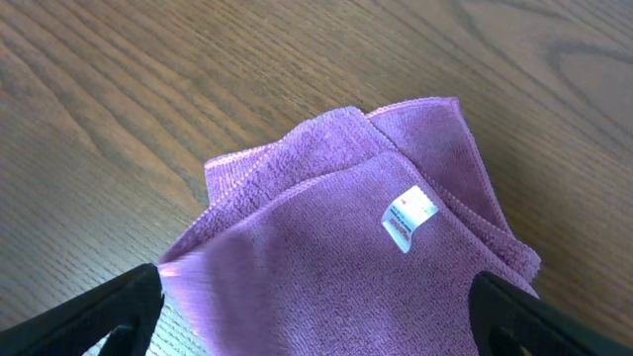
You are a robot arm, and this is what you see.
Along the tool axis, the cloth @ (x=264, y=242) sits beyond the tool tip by 7 centimeters.
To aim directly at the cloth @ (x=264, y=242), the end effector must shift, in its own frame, down.
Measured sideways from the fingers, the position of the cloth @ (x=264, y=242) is 3 centimeters to the left.
